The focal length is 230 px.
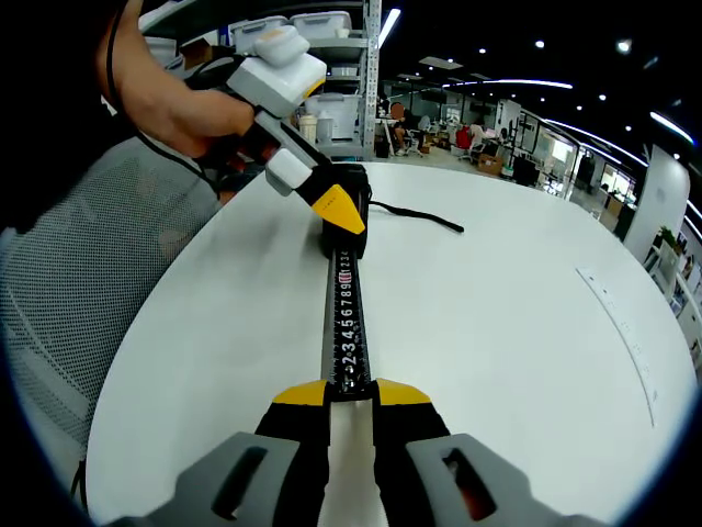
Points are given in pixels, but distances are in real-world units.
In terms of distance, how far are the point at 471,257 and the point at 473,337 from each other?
115 mm

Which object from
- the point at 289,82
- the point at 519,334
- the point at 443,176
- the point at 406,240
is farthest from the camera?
the point at 443,176

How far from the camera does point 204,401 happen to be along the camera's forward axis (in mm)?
111

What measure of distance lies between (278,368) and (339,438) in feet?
0.203

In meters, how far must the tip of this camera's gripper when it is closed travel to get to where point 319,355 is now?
0.038

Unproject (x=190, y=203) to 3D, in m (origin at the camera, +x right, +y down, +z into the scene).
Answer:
(-0.259, -0.107, 0.285)

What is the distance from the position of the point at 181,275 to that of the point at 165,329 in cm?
7.8

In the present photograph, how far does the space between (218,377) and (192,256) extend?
174 millimetres

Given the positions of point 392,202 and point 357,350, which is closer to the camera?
point 357,350

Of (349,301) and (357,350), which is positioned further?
(349,301)

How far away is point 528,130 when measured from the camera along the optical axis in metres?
3.310

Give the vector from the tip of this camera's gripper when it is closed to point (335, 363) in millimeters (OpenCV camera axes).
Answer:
(-16, -9, 0)

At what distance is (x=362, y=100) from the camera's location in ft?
3.021

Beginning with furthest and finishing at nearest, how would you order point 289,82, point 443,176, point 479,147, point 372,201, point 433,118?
point 433,118, point 479,147, point 443,176, point 372,201, point 289,82

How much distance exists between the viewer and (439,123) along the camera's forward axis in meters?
4.598

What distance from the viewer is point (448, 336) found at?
0.535ft

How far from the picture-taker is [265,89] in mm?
126

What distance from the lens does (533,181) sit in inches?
125.39

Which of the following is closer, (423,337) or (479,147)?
(423,337)

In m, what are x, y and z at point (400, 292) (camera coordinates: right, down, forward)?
(0.039, 0.018, 0.199)

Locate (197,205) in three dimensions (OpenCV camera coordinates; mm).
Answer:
(-255, -107, 302)

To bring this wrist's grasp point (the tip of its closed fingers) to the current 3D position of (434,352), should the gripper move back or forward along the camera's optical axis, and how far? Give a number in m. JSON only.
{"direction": "forward", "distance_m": 0.027}

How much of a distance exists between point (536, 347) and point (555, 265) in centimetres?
18.1

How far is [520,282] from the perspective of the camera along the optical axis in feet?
0.700

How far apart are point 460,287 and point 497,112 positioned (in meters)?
6.446

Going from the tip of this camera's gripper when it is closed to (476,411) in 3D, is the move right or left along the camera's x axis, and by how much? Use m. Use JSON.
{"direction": "right", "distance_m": 0.074}

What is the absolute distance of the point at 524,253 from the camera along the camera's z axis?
261mm
